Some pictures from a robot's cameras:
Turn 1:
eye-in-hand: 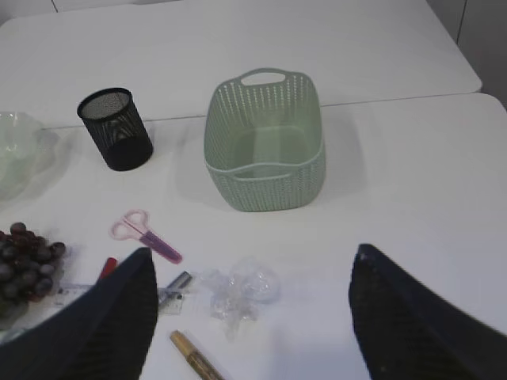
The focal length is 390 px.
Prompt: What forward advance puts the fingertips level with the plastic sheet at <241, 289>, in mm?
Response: The approach-axis offset between the TCP and the plastic sheet at <241, 289> is 256 mm.

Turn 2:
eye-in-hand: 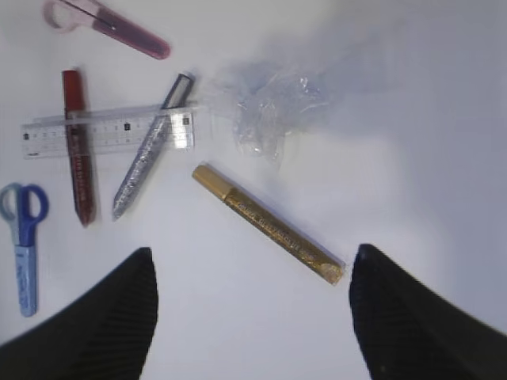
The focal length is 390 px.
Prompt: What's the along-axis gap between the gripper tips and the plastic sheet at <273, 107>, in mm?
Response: Counting only the direction the gripper points, the plastic sheet at <273, 107> is ahead of the jaw tips by 174 mm.

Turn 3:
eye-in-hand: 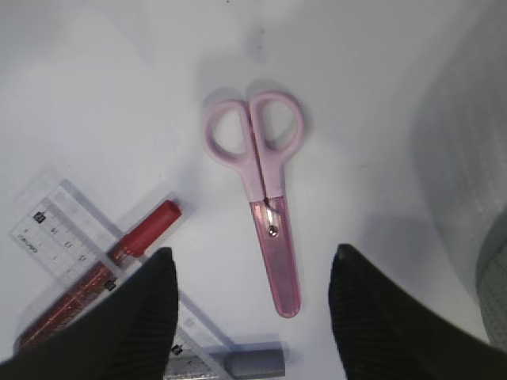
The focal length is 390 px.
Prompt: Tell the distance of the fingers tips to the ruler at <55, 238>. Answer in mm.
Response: Measured at the fingertips, my distance to the ruler at <55, 238> is 129 mm.

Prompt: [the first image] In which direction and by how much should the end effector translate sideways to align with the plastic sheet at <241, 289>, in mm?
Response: The horizontal offset in the image from the tool tip to the plastic sheet at <241, 289> is 8 mm left.

